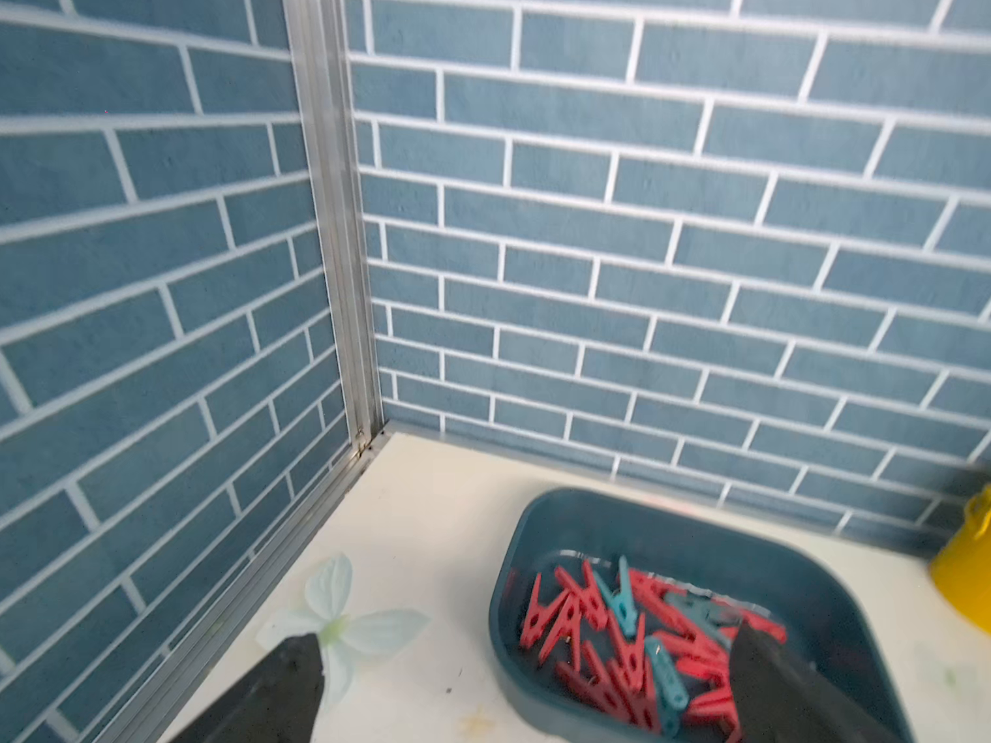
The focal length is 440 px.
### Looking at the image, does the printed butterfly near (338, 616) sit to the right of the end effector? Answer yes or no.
No

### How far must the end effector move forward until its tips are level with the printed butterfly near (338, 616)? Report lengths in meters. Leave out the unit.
0.162

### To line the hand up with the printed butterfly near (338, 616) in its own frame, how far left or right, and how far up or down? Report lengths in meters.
0.141 left; 0.206 down

